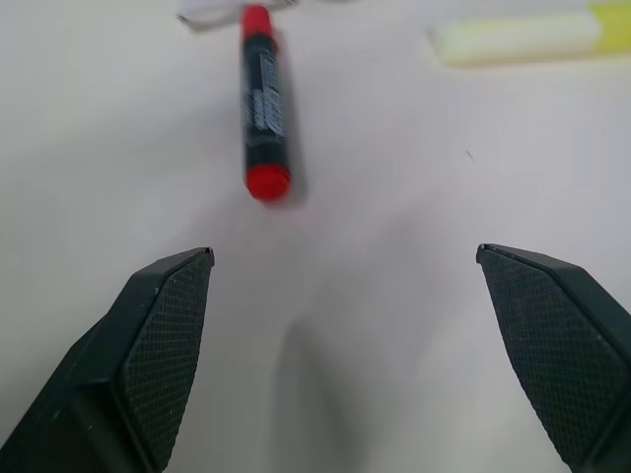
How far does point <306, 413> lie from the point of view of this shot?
116 mm

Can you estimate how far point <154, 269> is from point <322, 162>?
105 mm

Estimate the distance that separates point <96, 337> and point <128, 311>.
6 mm

